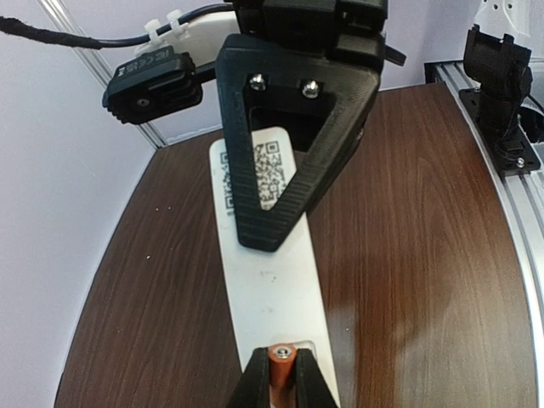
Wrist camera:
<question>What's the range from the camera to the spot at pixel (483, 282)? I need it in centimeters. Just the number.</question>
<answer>23.7</answer>
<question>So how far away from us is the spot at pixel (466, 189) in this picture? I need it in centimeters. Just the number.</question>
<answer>30.5</answer>
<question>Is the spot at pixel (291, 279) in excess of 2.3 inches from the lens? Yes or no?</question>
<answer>Yes</answer>
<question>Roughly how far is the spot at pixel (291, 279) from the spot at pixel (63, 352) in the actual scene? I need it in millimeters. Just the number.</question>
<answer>595</answer>
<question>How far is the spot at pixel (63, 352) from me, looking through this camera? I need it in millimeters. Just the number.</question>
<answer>414</answer>
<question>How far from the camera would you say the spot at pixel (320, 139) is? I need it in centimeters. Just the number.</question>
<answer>9.9</answer>
